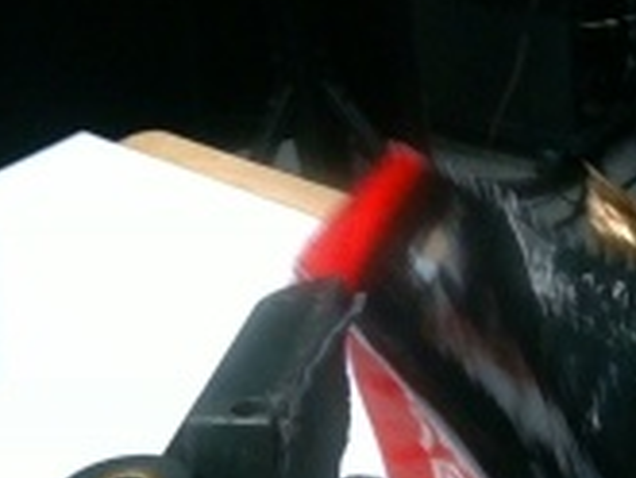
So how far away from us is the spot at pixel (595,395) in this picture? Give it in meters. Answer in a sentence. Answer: Seen from the camera, the spot at pixel (595,395) lies at a depth of 0.087 m.
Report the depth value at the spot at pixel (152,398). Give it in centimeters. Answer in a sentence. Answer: The spot at pixel (152,398) has a depth from the camera of 45.1 cm.
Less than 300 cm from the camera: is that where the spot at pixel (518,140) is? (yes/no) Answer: Yes.
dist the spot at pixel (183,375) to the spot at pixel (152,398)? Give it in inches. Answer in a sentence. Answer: The vector from the spot at pixel (183,375) to the spot at pixel (152,398) has a length of 0.8 in.
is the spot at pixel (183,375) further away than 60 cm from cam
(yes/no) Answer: No.
